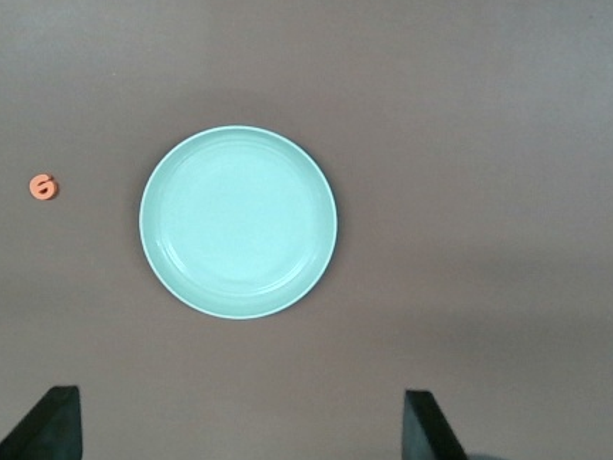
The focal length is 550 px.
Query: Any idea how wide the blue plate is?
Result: 19.9cm
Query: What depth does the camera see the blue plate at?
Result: 57.0cm
